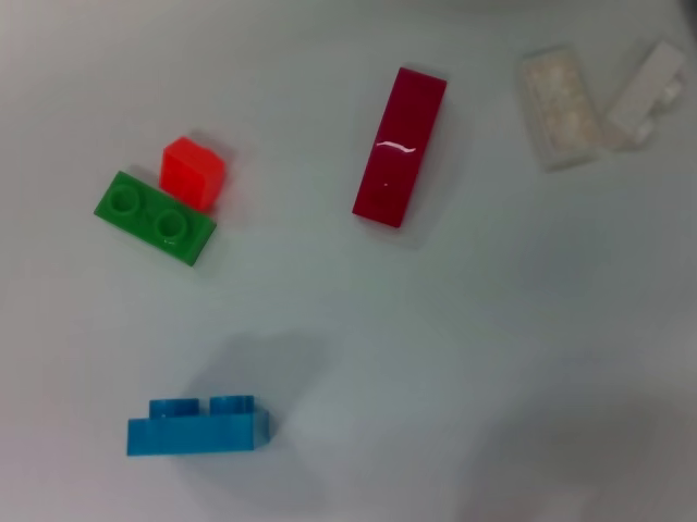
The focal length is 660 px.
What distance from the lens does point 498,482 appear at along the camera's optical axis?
192mm

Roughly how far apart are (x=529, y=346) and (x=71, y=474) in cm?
14.0

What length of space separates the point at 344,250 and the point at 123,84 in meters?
0.09

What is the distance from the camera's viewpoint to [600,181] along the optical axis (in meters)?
0.21

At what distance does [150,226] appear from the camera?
0.646 ft

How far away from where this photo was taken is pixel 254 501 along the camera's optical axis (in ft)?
0.63

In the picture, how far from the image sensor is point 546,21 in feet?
0.71

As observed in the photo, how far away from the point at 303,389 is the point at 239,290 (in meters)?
0.04

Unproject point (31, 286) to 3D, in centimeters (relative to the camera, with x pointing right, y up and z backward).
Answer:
(-9.9, -0.7, -20.3)

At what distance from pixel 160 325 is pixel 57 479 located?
52 millimetres

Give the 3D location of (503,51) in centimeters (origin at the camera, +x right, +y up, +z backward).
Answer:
(4.8, 6.9, -21.5)

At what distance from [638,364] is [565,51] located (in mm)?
101

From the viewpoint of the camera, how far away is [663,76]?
0.678 feet

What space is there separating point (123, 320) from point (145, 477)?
0.153 ft

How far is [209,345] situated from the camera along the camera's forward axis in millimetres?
200

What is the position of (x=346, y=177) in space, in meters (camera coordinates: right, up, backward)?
(-0.003, 0.028, -0.208)

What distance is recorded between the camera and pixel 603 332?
0.654ft

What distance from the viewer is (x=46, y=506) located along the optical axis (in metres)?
0.19
